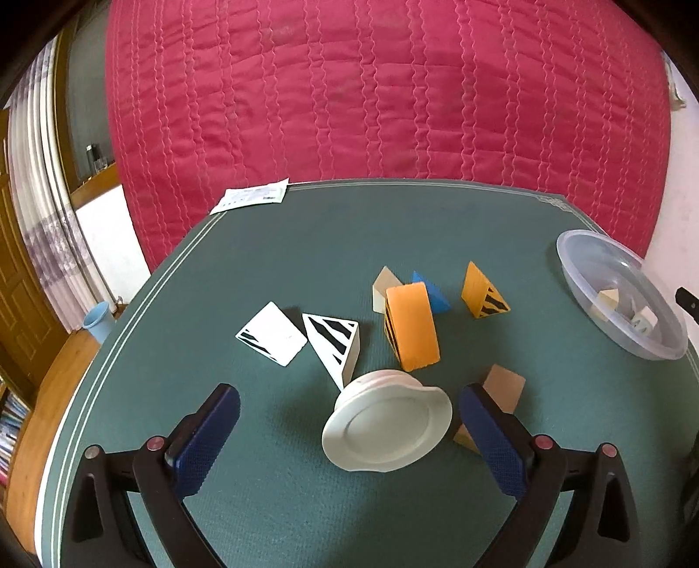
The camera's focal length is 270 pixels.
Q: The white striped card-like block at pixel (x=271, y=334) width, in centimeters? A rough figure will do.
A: Around 4 centimeters across.
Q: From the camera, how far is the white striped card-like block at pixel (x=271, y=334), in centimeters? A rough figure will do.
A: The white striped card-like block at pixel (x=271, y=334) sits about 19 centimeters away.
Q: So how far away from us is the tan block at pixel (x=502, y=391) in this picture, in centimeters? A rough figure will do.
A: The tan block at pixel (x=502, y=391) sits about 15 centimeters away.
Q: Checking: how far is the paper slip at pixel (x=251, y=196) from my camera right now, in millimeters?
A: The depth is 458 millimeters.
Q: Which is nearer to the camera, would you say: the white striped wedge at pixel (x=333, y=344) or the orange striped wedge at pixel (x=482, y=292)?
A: The white striped wedge, it seems.
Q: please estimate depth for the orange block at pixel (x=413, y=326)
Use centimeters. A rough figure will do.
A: 18 centimeters.
